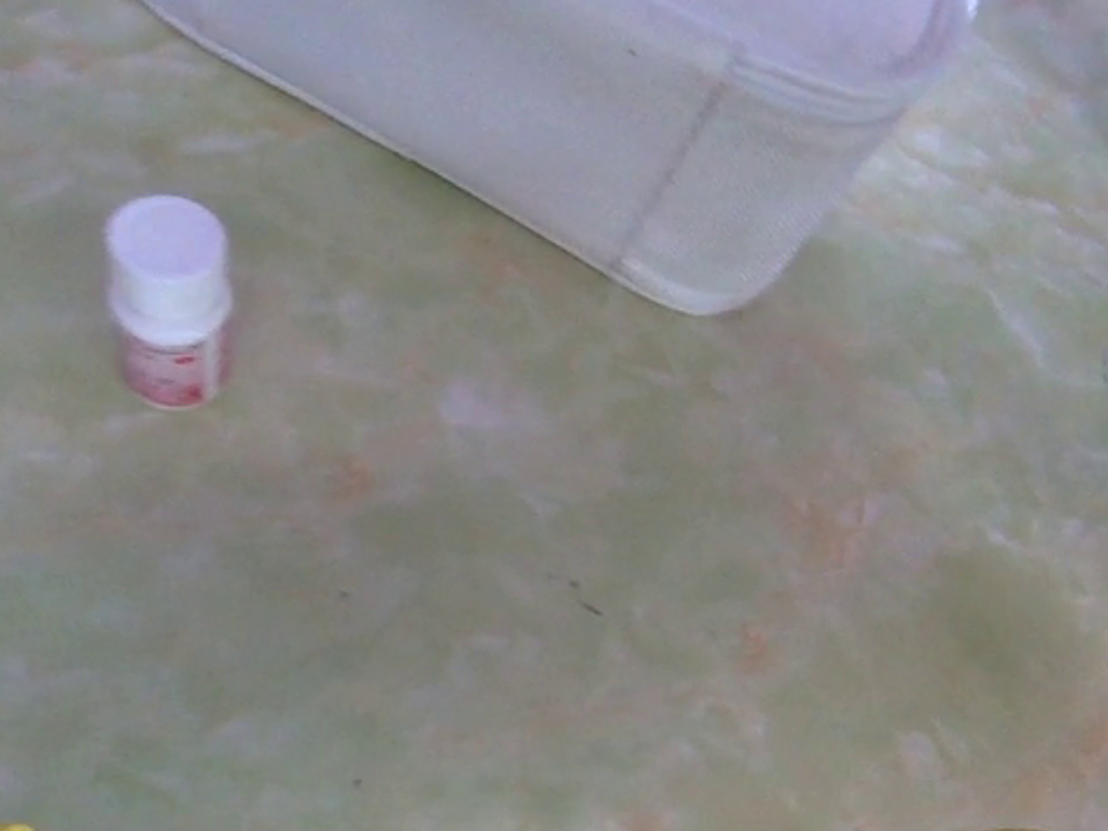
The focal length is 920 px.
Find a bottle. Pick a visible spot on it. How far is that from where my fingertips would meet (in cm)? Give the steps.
Where the fingertips would meet: at (502, 820), depth ≈ 9.5 cm
Bottle: at (169, 243), depth ≈ 20.5 cm
Ahead = object depth - fingertip depth = 20.5 - 9.5 = 11.0 cm
Right of the fingertips ≈ -7.4 cm
Down from the fingertips ≈ -9.5 cm
Distance = √(ahead² + right² + down²) = √(11.0² + (-7.4)² + (-9.5)²) = 16.3 cm
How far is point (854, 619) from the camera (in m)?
0.275
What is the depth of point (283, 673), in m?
0.223
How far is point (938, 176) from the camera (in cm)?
37.9
